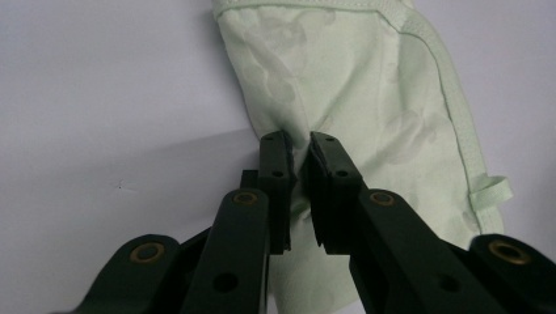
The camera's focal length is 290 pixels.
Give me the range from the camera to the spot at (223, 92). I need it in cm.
roughly 10.2 cm
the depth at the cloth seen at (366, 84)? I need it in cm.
roughly 11.9 cm
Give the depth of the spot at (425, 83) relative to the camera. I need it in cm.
roughly 13.6 cm
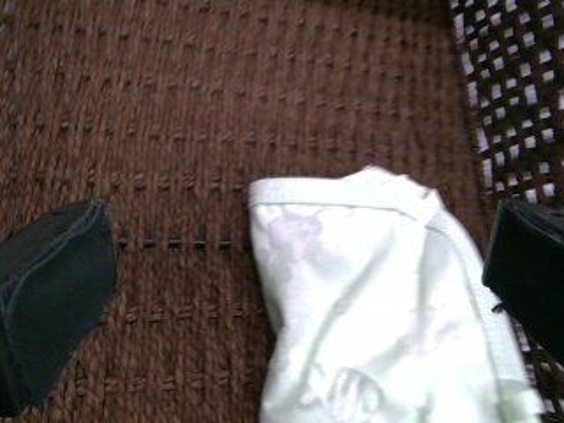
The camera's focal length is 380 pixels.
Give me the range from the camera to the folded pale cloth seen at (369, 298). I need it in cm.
roughly 15.6 cm
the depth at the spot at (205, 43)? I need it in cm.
roughly 19.8 cm
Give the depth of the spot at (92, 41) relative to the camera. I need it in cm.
roughly 18.1 cm
